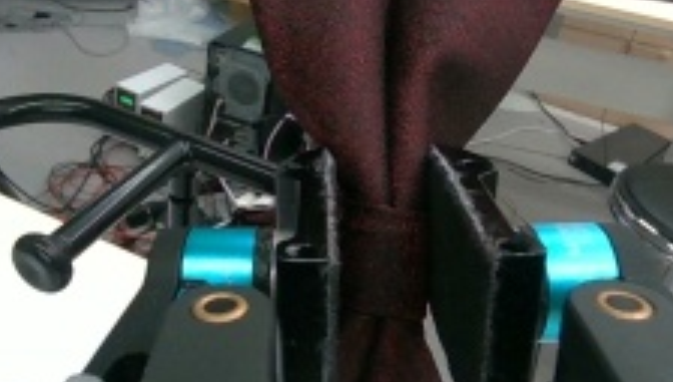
Looking at this photo, is pixel (163, 43) or pixel (52, 166) farther from where the picture was taken?
a: pixel (163, 43) b: pixel (52, 166)
a: pixel (163, 43)
please estimate depth for pixel (512, 109)
a: 9.26 m b: 3.70 m c: 2.34 m d: 5.85 m
c: 2.34 m
If I'm looking through this camera, how far away is pixel (118, 4)?
a: 2.52 m b: 0.68 m c: 1.30 m d: 0.35 m
a: 2.52 m
how far away is pixel (184, 4) from pixel (163, 43)
a: 1.48 m b: 0.33 m c: 3.13 m d: 0.70 m
b: 0.33 m
